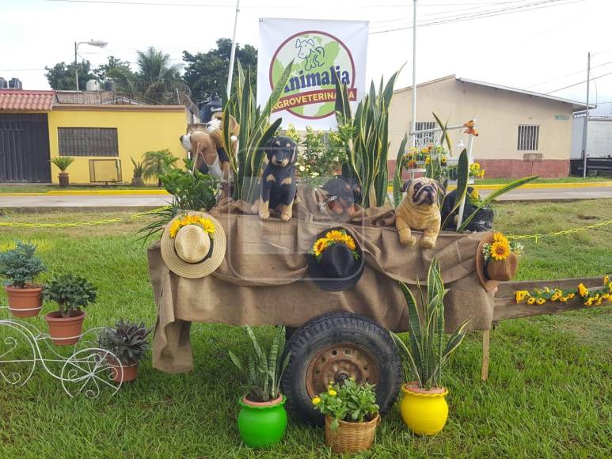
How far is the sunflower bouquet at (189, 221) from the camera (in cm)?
297.5
